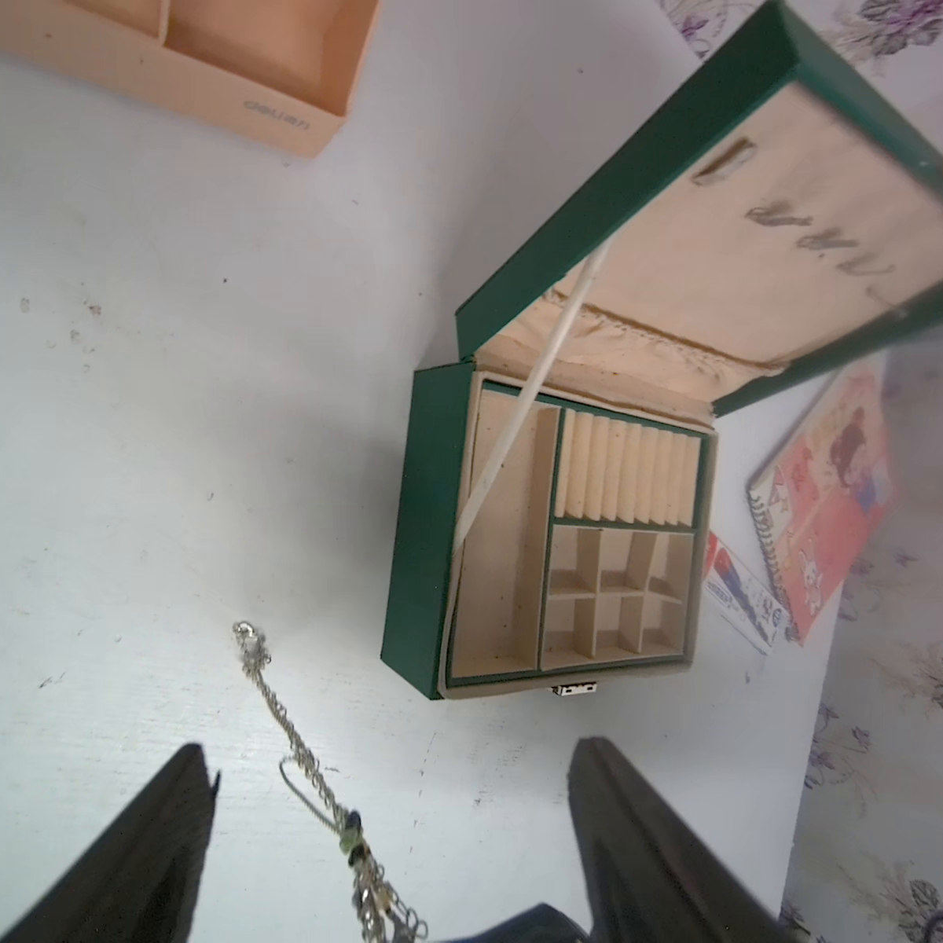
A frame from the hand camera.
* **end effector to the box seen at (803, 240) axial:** 19.9 cm
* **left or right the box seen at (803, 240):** right
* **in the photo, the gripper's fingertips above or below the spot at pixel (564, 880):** above
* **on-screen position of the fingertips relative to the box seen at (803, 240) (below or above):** below
